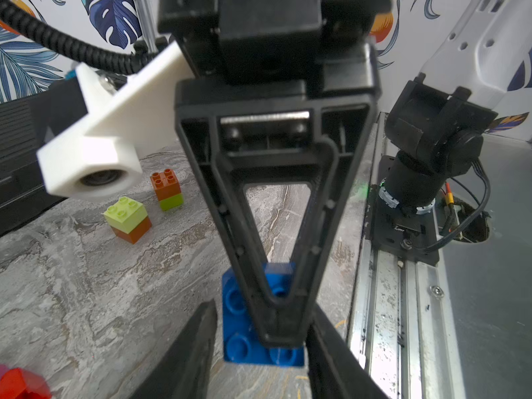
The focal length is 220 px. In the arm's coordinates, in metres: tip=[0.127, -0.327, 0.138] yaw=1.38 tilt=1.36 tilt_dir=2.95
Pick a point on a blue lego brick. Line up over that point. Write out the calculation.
Blue lego brick: at (241, 331)
Spot straight below the gripper: (256, 392)
Error right in the picture ≈ -0.007 m
Error up in the picture ≈ -0.007 m (as if seen from straight overhead; perspective puts the point's pixel above the landing spot)
Picture right, in the arm's axes = (cos(yaw), sin(yaw)) = (cos(1.38), sin(1.38)) = (0.190, 0.982)
Picture up, in the arm's axes = (-sin(yaw), cos(yaw)) = (-0.982, 0.190)
Move = error right × picture right + error up × picture up = -0.007 × (0.190, 0.982) + (-0.007) × (-0.982, 0.190) = (0.006, -0.008) m
New position = tip + move = (0.127, -0.327) + (0.006, -0.008) = (0.133, -0.335) m
Distance to move = √(0.006² + (-0.008)²) = 0.010 m
Lined up already (within 0.02 m)? 0.010 < 0.02, so yes
